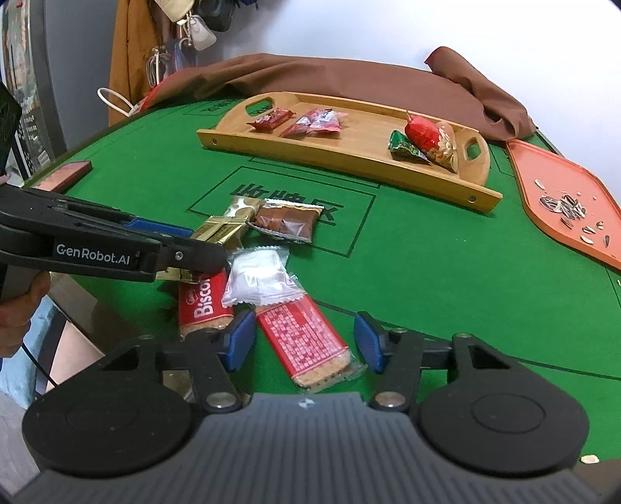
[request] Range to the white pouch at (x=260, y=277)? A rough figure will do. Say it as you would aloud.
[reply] one hundred sixty-three millimetres
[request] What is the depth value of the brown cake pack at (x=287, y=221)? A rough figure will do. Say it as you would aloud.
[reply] two hundred fifteen millimetres
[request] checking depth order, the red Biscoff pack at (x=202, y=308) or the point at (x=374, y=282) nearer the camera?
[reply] the red Biscoff pack at (x=202, y=308)
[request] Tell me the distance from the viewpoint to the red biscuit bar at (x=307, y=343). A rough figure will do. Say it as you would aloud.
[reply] one hundred fifty-four millimetres
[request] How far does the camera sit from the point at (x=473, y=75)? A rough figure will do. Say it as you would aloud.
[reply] five hundred twenty-seven millimetres
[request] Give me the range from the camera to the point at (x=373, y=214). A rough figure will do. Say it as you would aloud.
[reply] two hundred fifty-seven millimetres
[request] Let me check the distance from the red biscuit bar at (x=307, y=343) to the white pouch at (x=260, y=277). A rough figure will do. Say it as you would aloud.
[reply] forty-five millimetres
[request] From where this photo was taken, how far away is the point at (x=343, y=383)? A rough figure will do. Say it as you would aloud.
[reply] one hundred forty-two millimetres
